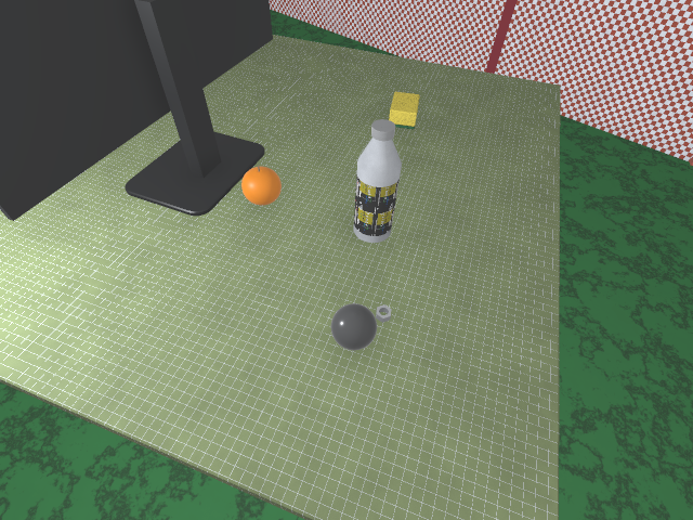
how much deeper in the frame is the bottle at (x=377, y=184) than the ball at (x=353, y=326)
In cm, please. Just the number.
7.5
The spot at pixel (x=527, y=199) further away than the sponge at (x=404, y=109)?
no
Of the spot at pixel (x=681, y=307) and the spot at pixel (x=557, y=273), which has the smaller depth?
spot at pixel (x=557, y=273)
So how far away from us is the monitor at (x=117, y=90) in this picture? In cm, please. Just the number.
51.1
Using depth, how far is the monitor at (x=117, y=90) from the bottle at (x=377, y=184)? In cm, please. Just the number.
36.3
